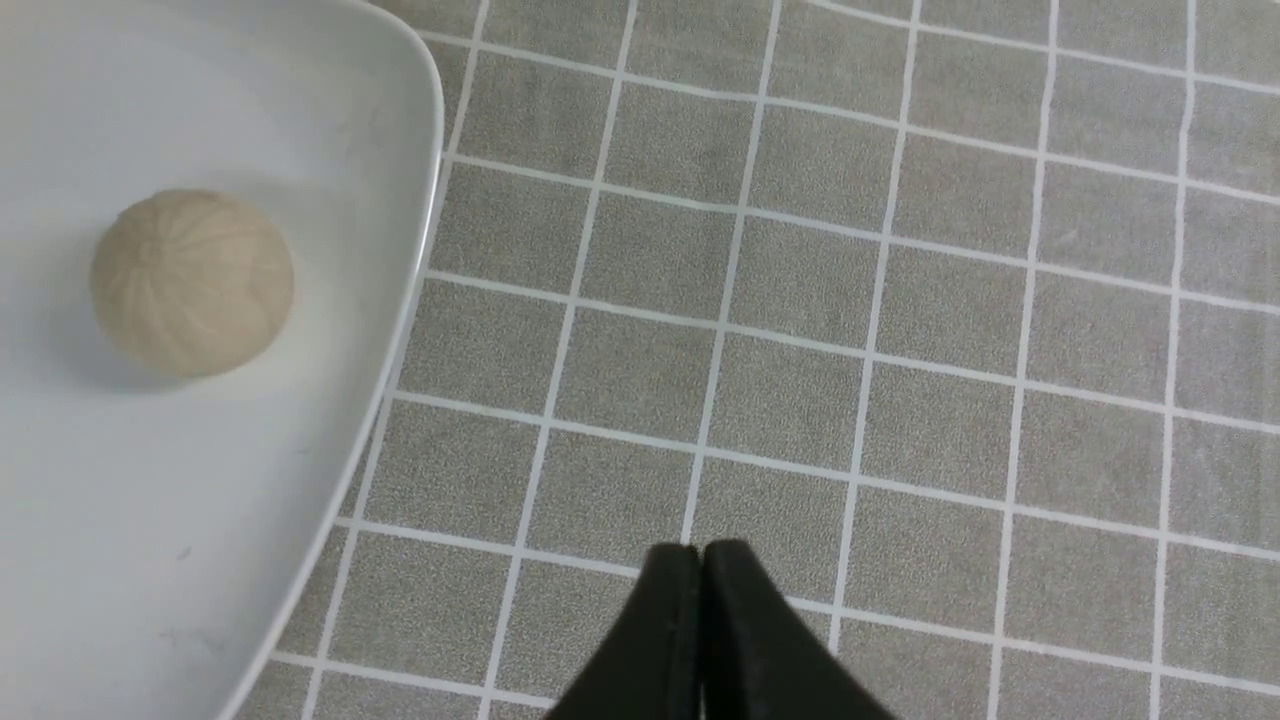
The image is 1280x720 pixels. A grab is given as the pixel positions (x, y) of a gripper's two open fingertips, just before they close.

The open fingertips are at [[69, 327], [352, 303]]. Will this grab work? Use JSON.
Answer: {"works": true}

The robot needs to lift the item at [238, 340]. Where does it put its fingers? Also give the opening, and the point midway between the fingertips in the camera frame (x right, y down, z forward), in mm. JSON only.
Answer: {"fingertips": [[121, 396], [302, 203]], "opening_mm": 75, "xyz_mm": [-131, -24, 268]}

